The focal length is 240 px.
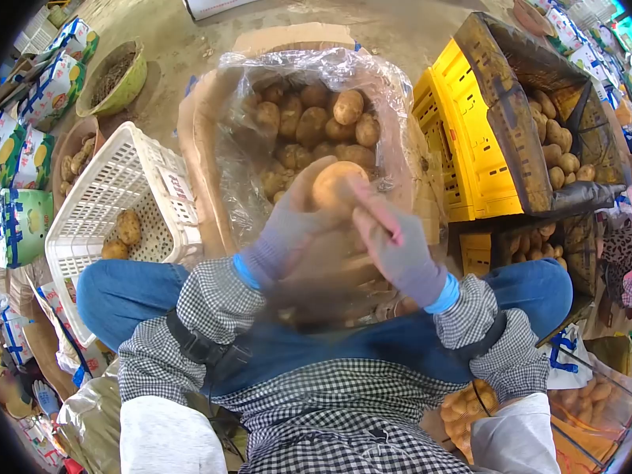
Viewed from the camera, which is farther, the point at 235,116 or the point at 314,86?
the point at 314,86

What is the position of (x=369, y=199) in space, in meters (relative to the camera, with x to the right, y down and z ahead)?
(0.055, -0.039, 0.247)

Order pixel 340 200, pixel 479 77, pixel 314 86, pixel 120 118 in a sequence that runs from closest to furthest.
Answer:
pixel 340 200 → pixel 479 77 → pixel 314 86 → pixel 120 118

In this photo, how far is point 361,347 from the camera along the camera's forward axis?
383 mm

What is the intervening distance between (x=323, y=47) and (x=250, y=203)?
14.97 inches

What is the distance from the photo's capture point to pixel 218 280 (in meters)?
0.246

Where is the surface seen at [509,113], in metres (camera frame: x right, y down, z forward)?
(0.324, -0.211, 0.273)

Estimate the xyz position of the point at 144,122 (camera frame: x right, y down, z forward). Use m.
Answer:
(-0.680, -0.442, 0.694)

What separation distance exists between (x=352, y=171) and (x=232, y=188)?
0.292m

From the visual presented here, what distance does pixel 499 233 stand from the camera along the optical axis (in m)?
0.475

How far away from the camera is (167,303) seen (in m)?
0.278

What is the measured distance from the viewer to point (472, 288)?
242mm

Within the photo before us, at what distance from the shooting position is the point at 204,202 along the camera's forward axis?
481mm

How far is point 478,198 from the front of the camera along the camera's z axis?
0.432 meters

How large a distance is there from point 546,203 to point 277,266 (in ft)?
1.292

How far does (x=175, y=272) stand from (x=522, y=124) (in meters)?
0.593

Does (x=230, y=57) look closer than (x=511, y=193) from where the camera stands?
No

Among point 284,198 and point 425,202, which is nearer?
point 284,198

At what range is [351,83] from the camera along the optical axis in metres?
0.450

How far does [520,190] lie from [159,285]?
581 mm

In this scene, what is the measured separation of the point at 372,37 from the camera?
0.693 meters

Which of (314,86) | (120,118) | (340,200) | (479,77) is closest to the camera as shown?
(340,200)

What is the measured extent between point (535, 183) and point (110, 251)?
1090 mm
